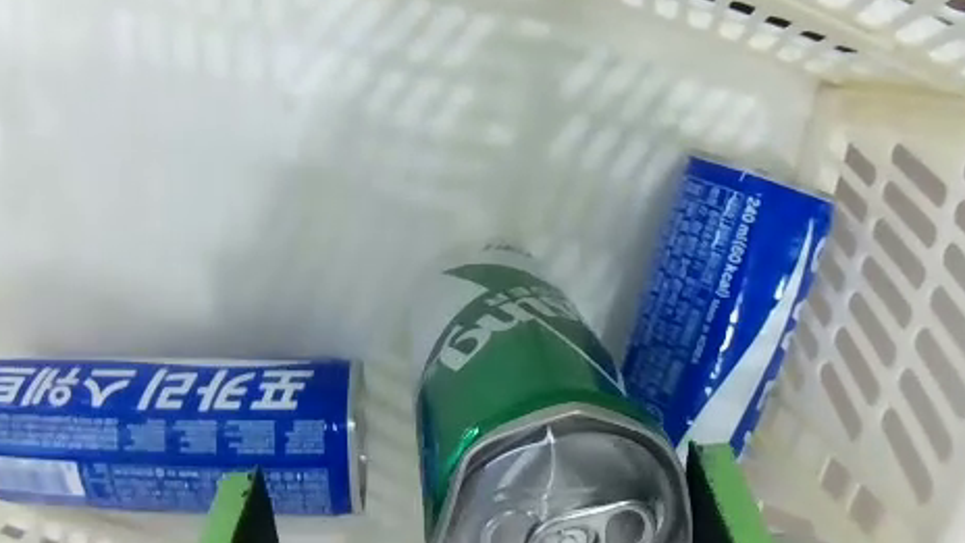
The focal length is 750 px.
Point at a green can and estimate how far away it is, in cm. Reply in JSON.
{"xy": [535, 440], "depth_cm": 12.8}
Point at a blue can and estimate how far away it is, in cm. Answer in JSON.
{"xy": [165, 435], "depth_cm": 21.6}
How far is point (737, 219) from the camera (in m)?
0.208
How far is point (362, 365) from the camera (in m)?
0.262
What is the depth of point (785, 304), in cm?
21.1
